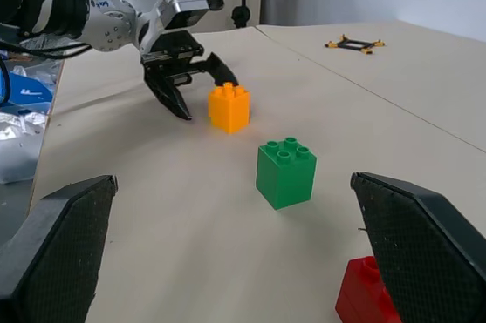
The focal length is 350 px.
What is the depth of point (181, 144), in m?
0.34
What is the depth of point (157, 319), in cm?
18.3
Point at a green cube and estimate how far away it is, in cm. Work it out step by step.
Location: (286, 171)
Edge pixels: (286, 137), (286, 206)
Size in pixels = 206 − 137 = 69 px
Physical size ≈ 5.2 cm
Distance = focal length × physical size / size in pixels = 350 × 5.2 / 69 = 26.4 cm
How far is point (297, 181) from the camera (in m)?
0.25
